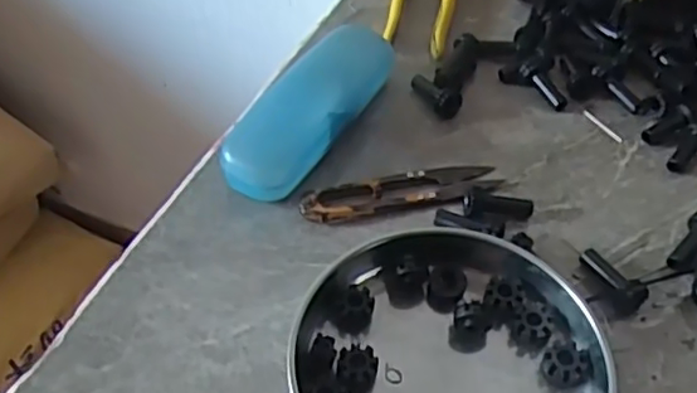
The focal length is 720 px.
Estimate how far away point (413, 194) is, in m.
0.407
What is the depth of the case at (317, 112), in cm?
44.2
